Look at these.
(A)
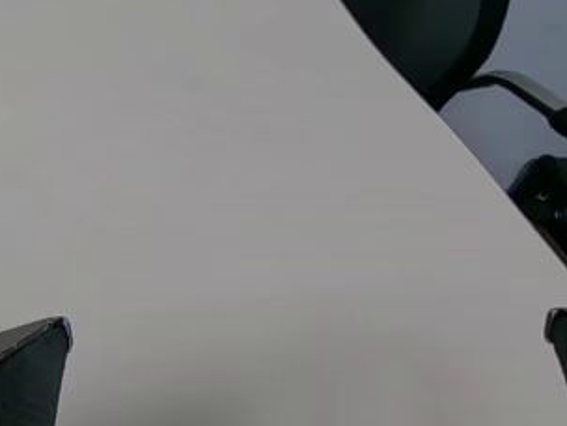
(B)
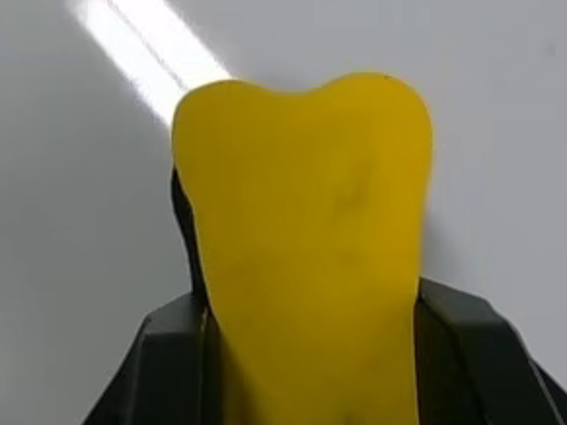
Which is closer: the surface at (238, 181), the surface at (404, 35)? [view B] The surface at (238, 181).
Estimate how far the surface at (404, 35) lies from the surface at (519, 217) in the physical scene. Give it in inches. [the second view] Around 1.5 inches.
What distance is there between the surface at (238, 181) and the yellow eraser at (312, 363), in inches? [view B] Around 0.9 inches.
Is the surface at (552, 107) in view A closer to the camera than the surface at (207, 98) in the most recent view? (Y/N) N.
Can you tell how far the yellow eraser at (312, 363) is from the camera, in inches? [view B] Around 3.6 inches.
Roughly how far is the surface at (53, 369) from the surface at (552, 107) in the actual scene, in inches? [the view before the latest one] Around 31.7 inches.
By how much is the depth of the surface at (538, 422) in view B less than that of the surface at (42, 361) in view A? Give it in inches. 0.8 inches.
